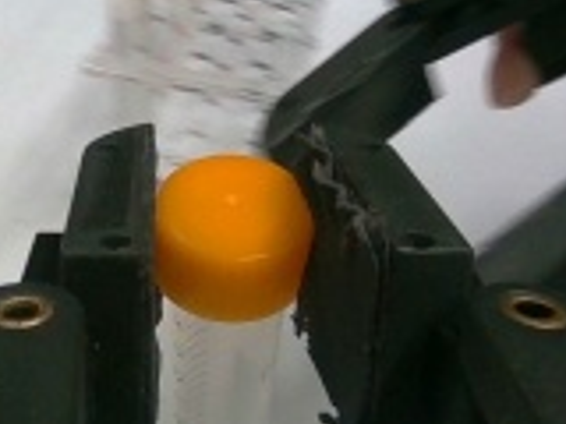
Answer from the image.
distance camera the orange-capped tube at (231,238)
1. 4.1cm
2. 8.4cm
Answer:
2
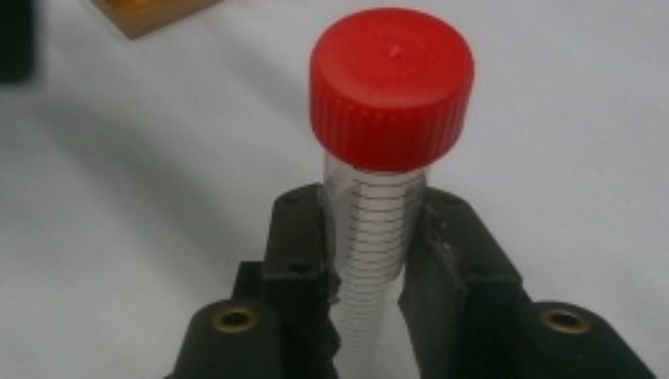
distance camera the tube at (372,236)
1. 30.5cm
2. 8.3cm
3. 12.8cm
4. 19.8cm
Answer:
2
